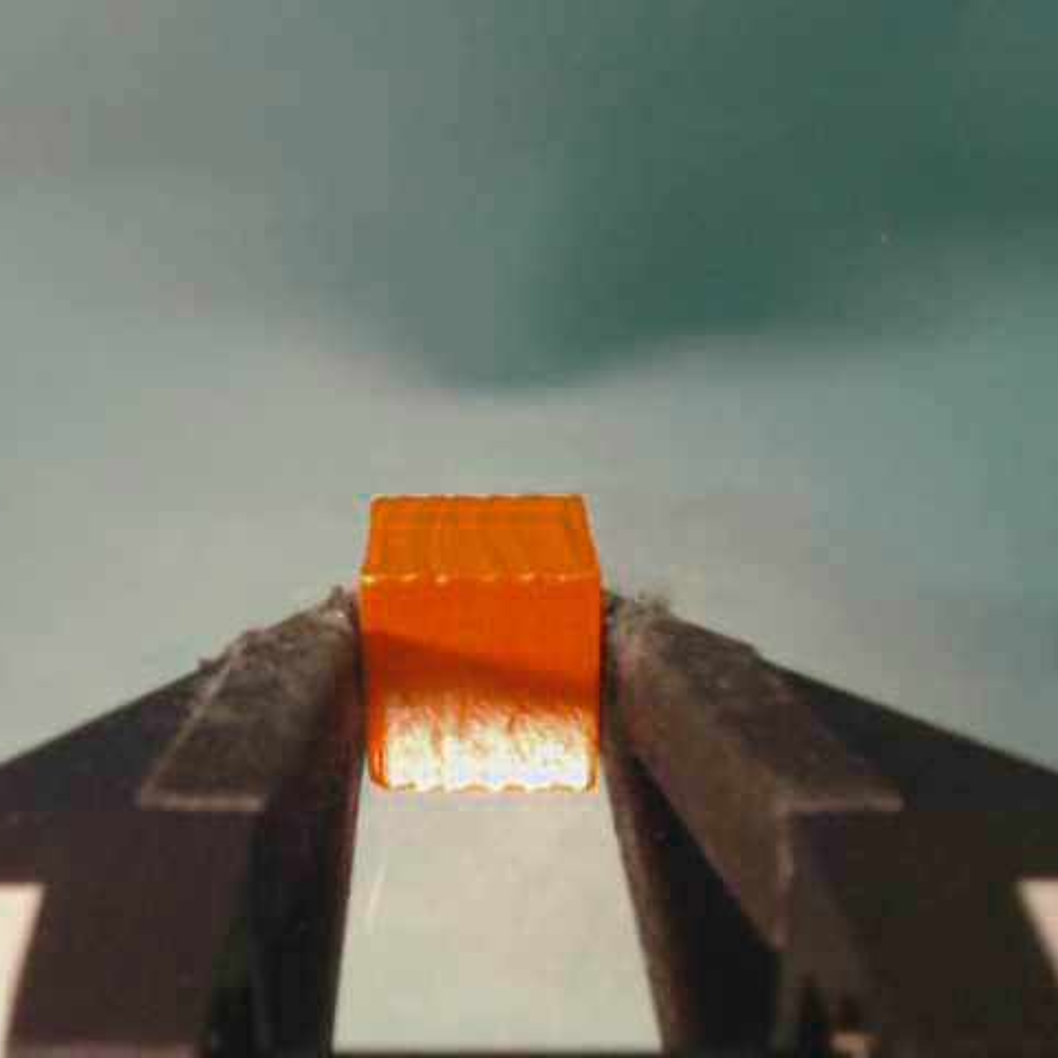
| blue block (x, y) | can't see any blue block |
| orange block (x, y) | x=481, y=618 |
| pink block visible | 0 |
